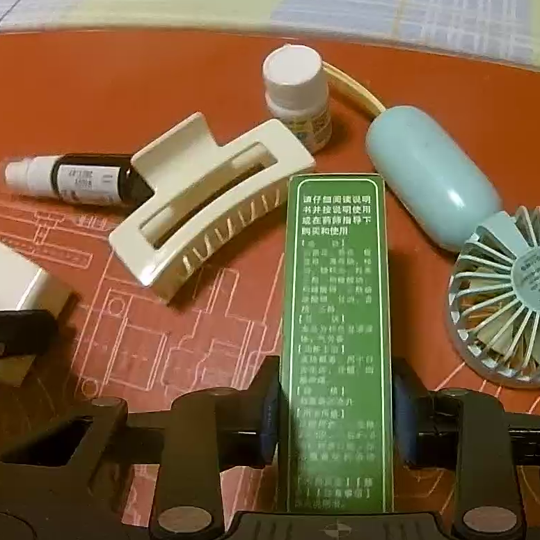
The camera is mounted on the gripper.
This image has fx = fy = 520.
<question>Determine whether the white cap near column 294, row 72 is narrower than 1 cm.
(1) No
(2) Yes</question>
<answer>1</answer>
